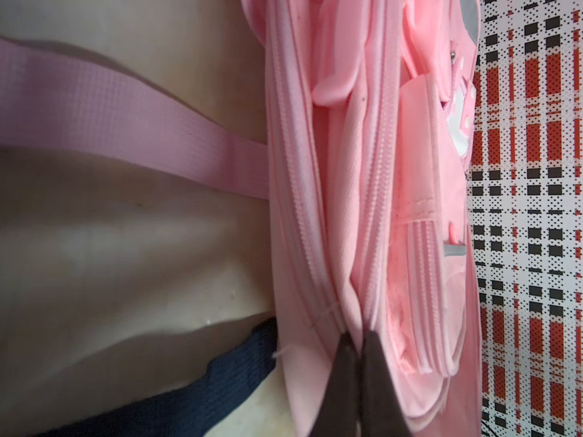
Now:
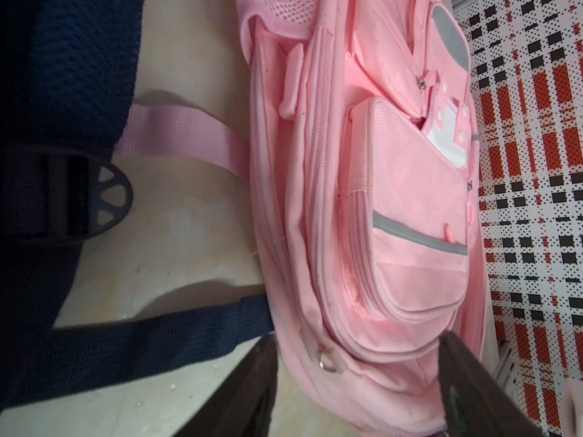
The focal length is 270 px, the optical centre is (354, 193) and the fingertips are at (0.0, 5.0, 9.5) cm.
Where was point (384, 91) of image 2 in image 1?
[424, 65]
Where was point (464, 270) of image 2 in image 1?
[463, 270]
